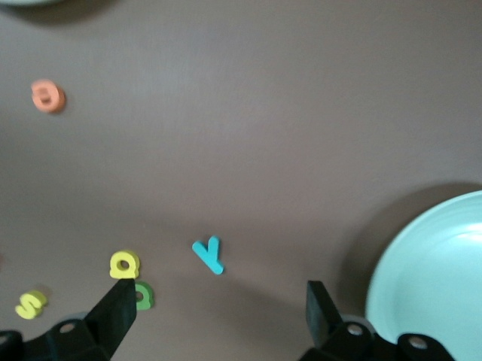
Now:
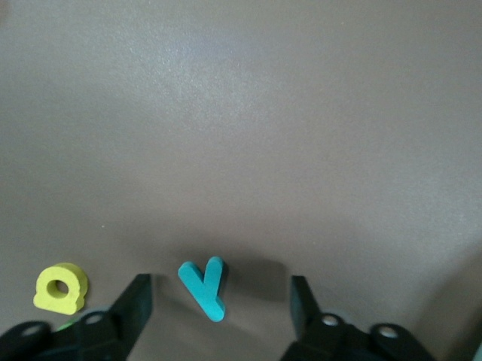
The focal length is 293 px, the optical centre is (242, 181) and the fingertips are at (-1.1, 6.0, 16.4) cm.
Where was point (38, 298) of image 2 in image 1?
[112, 272]
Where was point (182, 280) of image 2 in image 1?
[195, 251]
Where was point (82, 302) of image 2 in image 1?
[137, 273]
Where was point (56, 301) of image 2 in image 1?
[123, 273]
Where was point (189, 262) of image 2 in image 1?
[198, 240]
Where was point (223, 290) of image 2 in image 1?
[221, 255]
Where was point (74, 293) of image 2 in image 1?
[133, 267]
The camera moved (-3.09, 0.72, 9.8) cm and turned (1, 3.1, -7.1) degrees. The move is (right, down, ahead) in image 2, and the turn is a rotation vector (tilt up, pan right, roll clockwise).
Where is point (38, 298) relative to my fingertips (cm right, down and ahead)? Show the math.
In image 1: (112, 272)
Lens distortion: small
Without the rotation = (112, 272) rotated by (-1, -3.1, 7.1) degrees = (81, 262)
Shift in x = 81 - 38 = 43 px
Pixels from centre = 81 - 242 = -161 px
Depth = (focal length * move right - pixels from centre * move ahead) / shift = (293 * (-3.09) - (-161) * 9.8) / 43 = (-905.37 - (-1577.8)) / 43 = 672.43 / 43 = 15.6 cm
Right of the camera ~ -11.0 cm
Down from the camera ~ 6.3 cm
Offset = (right, down, depth) - fingertips = (-11.0, 6.3, 15.6) - (-1.1, 6.0, 16.4) = (-9.9, 0.3, -0.8) cm
Between the fingers? no
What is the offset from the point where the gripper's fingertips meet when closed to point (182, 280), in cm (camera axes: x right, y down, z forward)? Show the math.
In image 1: (195, 251)
Lens distortion: small
Without the rotation = (195, 251) rotated by (-1, -3.1, 7.1) degrees = (170, 250)
Shift in y = 250 - 280 = -30 px
Pixels from centre = 250 - 181 = 69 px
Depth = (focal length * move down - pixels from centre * move ahead) / shift = (293 * 0.72 - 69 * 9.8) / (-30) = (210.96 - 676.2) / (-30) = -465.24 / (-30) = 15.5 cm
Right of the camera = (x - centre x) * depth / focal length = (182 - 242) * 15.5 / 293 = -3.2 cm
Down from the camera = (y - centre y) * depth / focal length = (280 - 181) * 15.5 / 293 = 5.2 cm
Offset = (right, down, depth) - fingertips = (-3.2, 5.2, 15.5) - (-1.1, 6.0, 16.4) = (-2.1, -0.8, -0.9) cm
Between the fingers? maybe
